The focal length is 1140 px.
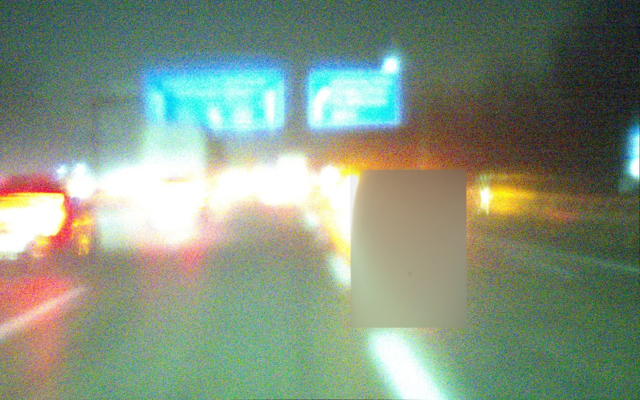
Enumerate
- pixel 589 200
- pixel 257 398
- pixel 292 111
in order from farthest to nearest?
pixel 292 111 > pixel 589 200 > pixel 257 398

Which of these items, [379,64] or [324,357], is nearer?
[324,357]

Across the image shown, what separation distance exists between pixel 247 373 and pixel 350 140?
225ft

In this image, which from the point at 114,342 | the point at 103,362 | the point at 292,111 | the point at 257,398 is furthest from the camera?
the point at 292,111

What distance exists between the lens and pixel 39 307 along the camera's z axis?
1361 centimetres

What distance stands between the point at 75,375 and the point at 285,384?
1746mm

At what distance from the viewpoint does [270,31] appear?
76.9 metres

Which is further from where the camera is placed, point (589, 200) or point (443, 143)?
point (443, 143)

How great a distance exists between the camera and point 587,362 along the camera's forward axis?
987 cm

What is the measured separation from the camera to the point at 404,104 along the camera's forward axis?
7742 centimetres

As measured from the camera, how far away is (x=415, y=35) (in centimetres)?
7697

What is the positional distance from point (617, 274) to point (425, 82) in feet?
153

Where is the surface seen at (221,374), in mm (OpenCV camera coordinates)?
(-775, 1417, 9144)

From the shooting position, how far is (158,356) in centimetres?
993

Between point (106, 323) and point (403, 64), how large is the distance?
219 ft

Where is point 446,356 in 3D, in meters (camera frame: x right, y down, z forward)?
(1.12, 1.40, 9.98)

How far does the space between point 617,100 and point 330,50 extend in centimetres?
4669

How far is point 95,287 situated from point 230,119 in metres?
61.8

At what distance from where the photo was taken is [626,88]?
103ft

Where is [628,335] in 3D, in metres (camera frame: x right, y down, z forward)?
(3.14, 1.40, 11.55)

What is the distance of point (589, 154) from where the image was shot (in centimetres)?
3174

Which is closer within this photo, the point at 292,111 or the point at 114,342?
the point at 114,342

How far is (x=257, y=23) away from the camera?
76.7m
